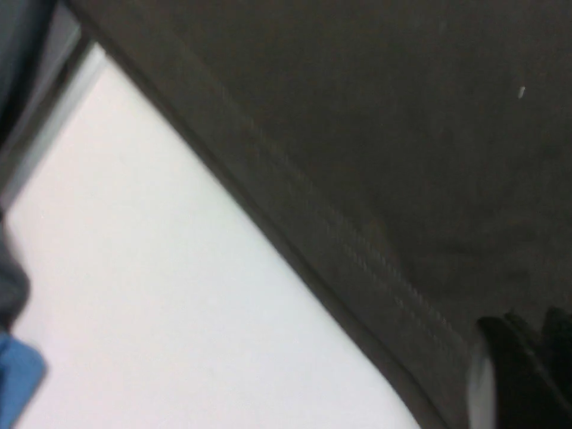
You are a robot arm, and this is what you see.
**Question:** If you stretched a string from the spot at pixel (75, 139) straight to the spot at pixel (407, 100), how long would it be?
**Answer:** ~16.0 centimeters

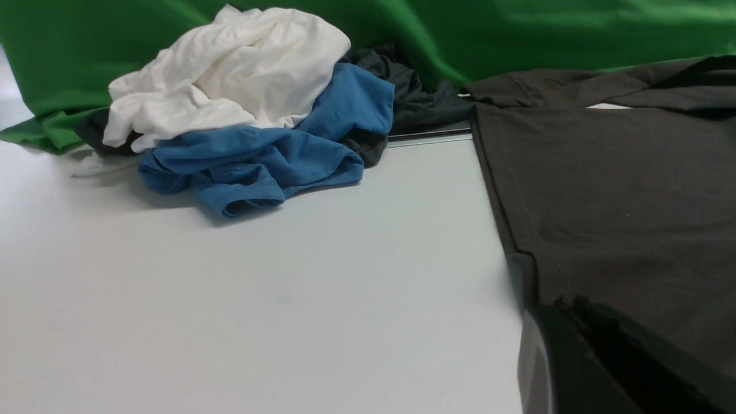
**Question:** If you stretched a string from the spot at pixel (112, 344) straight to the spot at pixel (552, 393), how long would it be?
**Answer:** ~32.0 centimeters

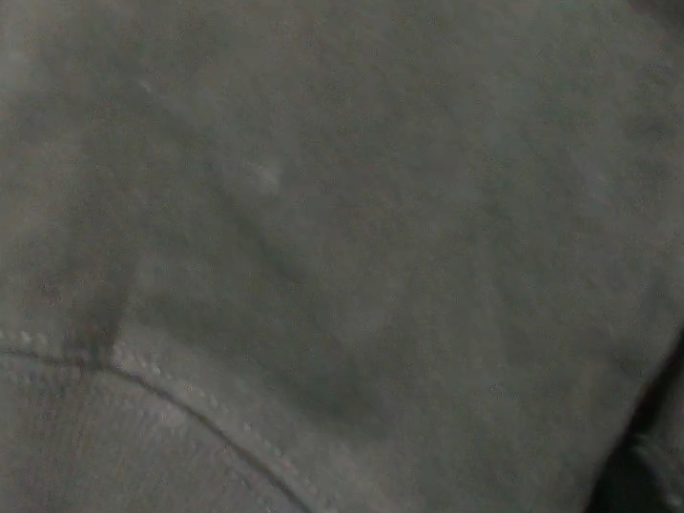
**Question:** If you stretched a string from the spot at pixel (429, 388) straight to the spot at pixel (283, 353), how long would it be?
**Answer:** ~2.4 centimeters

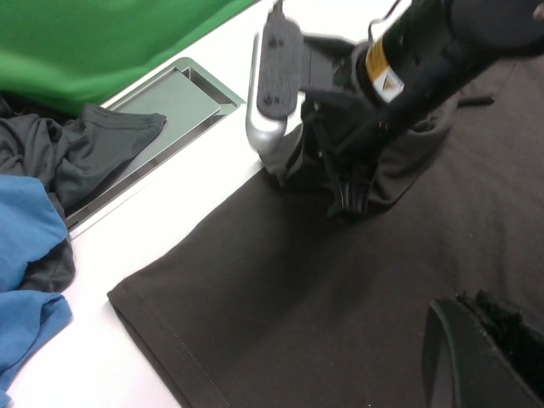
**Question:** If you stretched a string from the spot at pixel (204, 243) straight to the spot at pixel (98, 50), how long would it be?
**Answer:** ~24.3 centimeters

